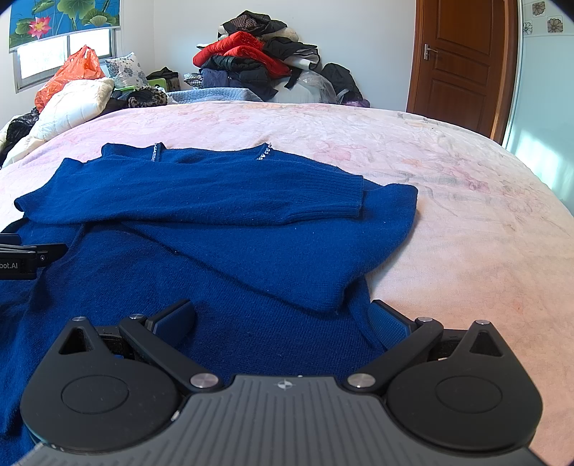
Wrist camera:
Point column 438, row 217 is how far from the camera? I need it in mm.
The camera is 220 mm from point column 438, row 217.
Roughly how much farther back than point column 493, row 276 is point column 308, row 180? I need it in mm.
Around 75 mm, I think.
What's the camera depth reading for point column 298, row 364? I need it in mm.
It's about 116 mm away.
What is the depth value of point column 318, row 427? I need it in mm.
42 mm or so.
What depth does the camera see point column 234, row 272 at? I need it in mm.
About 160 mm from the camera.
Tell me the distance between the camera and point column 86, row 261. I need it in mm.
About 166 mm from the camera.
